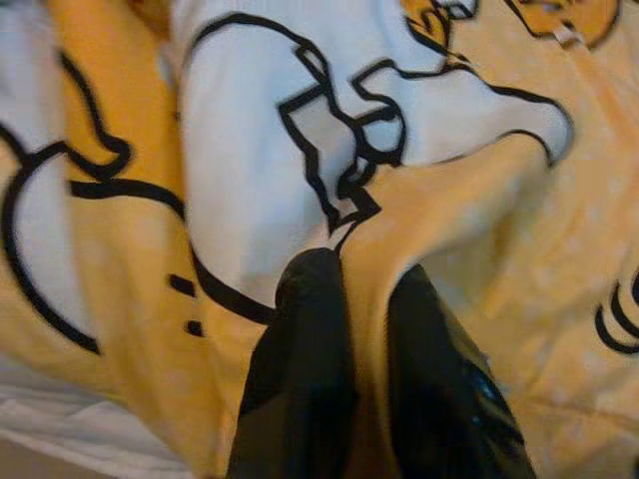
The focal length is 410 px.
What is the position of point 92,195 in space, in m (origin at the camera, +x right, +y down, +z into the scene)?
(-0.093, -0.018, 0.162)

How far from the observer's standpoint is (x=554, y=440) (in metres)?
0.198

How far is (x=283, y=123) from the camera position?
0.509 feet

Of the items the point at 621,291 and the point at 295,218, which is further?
the point at 621,291

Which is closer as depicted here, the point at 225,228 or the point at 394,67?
the point at 225,228

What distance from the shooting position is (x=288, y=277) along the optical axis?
7.9 cm

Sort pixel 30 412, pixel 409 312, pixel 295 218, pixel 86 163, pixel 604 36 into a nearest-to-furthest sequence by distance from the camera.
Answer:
pixel 409 312, pixel 295 218, pixel 86 163, pixel 30 412, pixel 604 36

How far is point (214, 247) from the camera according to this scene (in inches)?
5.48

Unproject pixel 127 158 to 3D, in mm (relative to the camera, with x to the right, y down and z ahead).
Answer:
(-79, -33, 163)

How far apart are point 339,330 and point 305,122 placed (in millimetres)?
114

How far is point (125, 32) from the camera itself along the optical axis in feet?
0.541

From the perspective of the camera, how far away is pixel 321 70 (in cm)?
17.7

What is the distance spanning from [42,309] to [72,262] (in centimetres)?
2.2

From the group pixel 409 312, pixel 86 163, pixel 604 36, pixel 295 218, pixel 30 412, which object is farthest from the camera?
pixel 604 36

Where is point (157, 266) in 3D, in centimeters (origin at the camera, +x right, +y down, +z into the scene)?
(-6.4, 1.0, 15.5)

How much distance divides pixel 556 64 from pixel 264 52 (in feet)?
0.761

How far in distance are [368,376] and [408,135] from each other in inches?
5.53

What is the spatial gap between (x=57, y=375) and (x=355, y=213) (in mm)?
146

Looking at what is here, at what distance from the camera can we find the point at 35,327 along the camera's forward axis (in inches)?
6.29

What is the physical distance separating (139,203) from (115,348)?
0.058 m

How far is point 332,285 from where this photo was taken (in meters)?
0.073

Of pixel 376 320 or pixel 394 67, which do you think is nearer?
pixel 376 320

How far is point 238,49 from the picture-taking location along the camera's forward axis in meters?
0.159
